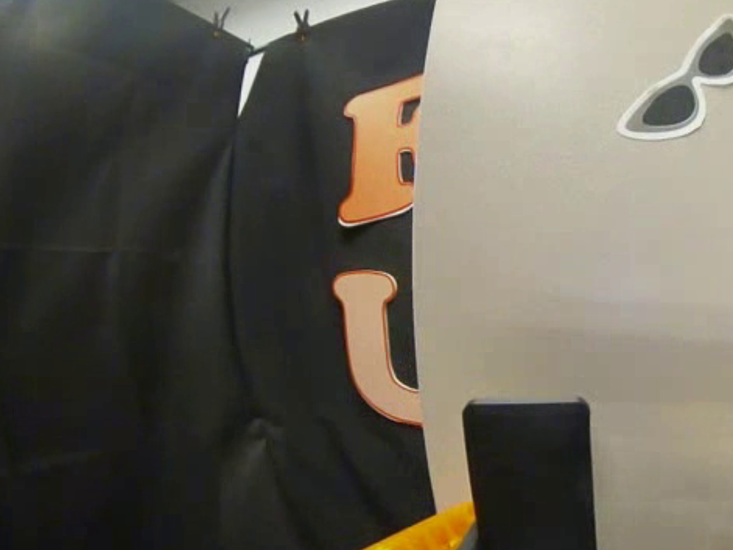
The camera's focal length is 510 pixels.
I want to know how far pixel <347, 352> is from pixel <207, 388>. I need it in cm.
31.0 centimetres.

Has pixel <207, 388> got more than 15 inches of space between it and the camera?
Yes.

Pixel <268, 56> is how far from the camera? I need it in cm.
116.5 centimetres.

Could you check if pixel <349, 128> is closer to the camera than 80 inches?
Yes.

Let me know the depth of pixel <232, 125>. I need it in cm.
112.6 centimetres.

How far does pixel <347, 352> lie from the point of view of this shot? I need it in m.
0.892 metres.

